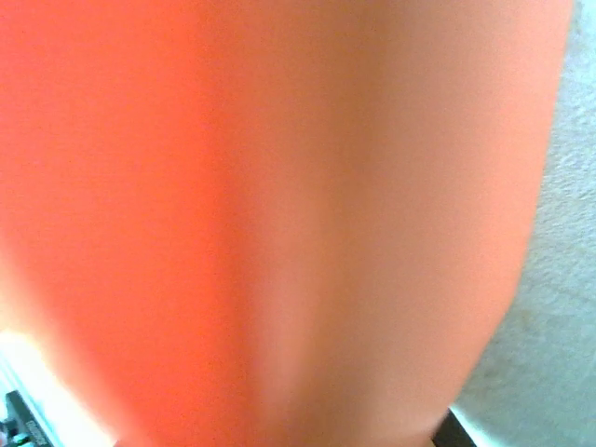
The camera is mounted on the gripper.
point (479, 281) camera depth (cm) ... 7.9
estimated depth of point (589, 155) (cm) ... 6.5
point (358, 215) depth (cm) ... 8.7
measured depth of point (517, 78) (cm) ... 7.1
